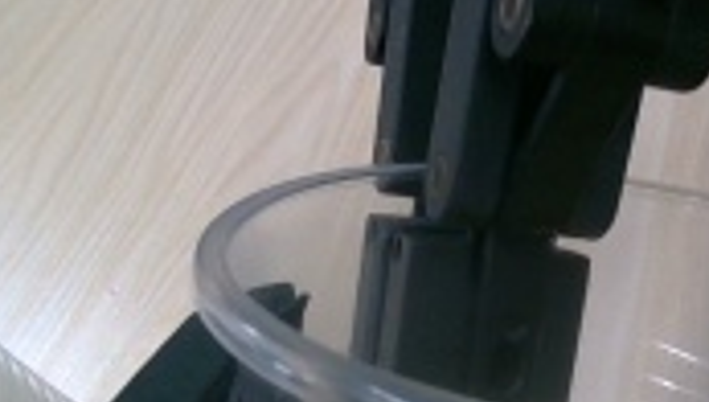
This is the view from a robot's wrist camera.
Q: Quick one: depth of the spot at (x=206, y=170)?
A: 32.5cm
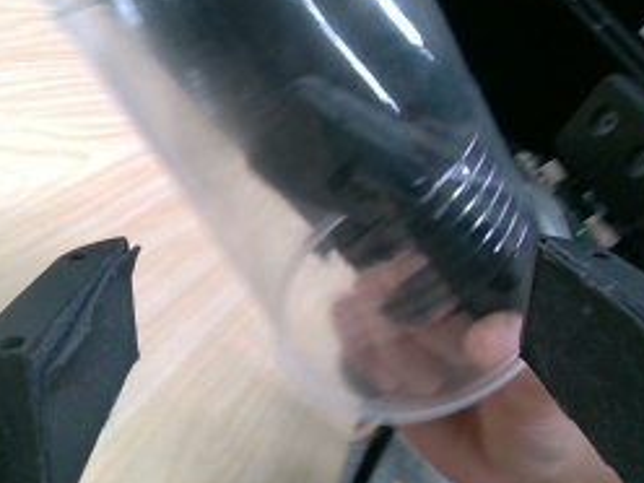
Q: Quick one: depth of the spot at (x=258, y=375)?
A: 32.6cm
